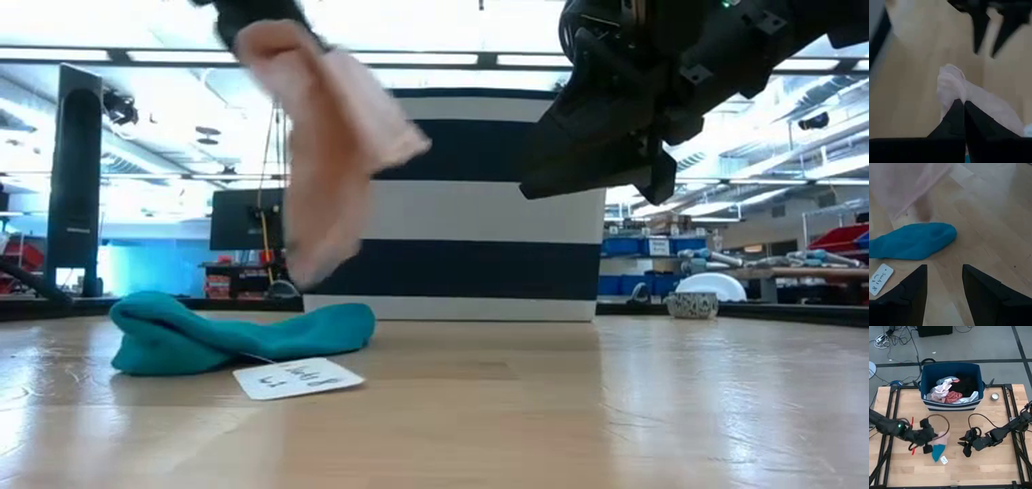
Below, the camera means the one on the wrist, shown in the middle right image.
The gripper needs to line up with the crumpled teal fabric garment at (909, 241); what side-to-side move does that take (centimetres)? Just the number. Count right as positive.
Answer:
-4.8
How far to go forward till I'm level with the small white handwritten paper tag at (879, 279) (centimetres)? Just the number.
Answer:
12.6
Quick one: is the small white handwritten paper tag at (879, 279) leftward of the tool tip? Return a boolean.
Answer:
True
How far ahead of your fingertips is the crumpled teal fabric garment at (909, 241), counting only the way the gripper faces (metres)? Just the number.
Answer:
0.153
